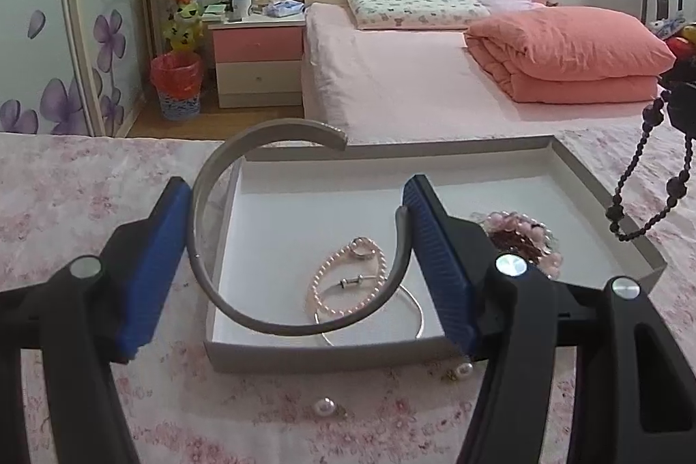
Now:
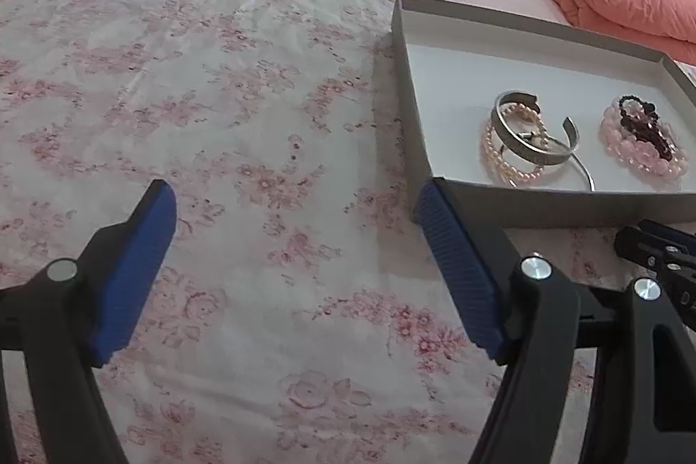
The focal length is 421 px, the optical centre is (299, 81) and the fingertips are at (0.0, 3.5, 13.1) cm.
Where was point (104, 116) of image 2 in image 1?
out of view
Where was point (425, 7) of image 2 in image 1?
[274, 156]
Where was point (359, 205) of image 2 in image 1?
[173, 356]
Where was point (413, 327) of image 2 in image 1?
[203, 454]
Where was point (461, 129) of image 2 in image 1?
[286, 279]
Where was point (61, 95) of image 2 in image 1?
out of view
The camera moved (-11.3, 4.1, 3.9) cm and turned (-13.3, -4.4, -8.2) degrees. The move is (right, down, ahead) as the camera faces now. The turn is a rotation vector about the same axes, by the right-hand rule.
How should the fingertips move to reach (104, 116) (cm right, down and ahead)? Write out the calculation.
Match in image 1: out of view, so can't triangulate
Estimated depth ≈ 24.8 cm
Right of the camera ≈ -12.5 cm
Down from the camera ≈ 2.2 cm
From the fingertips = (right, down, depth) - fingertips = (-12.5, 2.2, 24.8) - (0.0, 3.5, 13.1) = (-12.5, -1.3, 11.7) cm
Is that point where the fingertips would close? no
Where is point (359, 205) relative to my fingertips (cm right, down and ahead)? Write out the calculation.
Match in image 1: (173, 356)
Lens distortion: too large to triangulate
Estimated depth ≈ 21.2 cm
Right of the camera ≈ 3.1 cm
Down from the camera ≈ 6.5 cm
From the fingertips = (right, down, depth) - fingertips = (3.1, 6.5, 21.2) - (0.0, 3.5, 13.1) = (3.1, 3.0, 8.1) cm
Is that point where the fingertips would close? no
